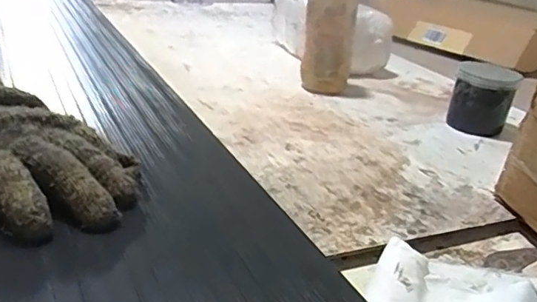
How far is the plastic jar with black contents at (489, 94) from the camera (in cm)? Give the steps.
Endpoints: (492, 64), (475, 136)
Real span ≈ 9.7 cm
Span in the image = sqrt((492 - 475)^2 + (136 - 64)^2) = 74 px
Focal length ≈ 520 px
Distance from the camera = focal length * real span / span in the image = 520 * 9.7 / 74 = 68.2 cm
